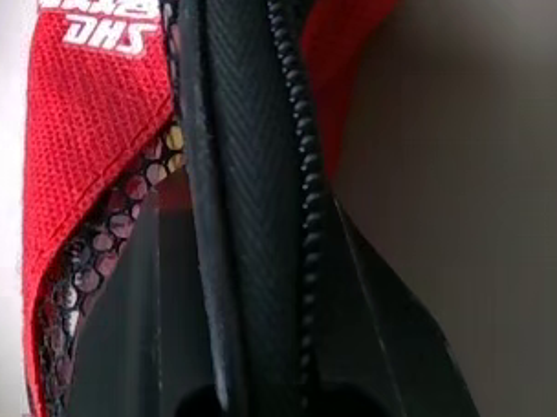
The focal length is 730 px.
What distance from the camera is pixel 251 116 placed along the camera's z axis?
0.068 metres

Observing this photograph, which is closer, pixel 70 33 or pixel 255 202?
pixel 255 202

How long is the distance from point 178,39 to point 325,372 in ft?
0.115

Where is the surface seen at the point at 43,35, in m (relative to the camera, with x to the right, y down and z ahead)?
(-0.043, -0.032, 0.126)

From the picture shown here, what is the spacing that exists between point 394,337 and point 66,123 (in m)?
0.063

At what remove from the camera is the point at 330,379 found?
0.065m

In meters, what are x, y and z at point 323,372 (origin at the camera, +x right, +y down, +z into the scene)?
(0.004, 0.014, 0.065)

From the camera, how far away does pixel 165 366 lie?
62 millimetres

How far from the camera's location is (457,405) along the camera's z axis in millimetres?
67

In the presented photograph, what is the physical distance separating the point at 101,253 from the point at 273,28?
1.87 inches

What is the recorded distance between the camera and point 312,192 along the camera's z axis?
7.0 cm

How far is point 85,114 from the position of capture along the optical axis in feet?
0.348

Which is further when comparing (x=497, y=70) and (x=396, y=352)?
(x=497, y=70)

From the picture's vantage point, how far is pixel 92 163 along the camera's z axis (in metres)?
0.102

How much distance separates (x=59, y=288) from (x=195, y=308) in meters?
0.048

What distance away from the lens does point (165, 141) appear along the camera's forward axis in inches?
3.63

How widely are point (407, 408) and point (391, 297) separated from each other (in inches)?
0.45

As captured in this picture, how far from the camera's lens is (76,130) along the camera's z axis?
0.106 meters

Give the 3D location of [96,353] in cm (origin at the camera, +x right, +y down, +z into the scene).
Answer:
(-1.6, 1.3, 6.3)
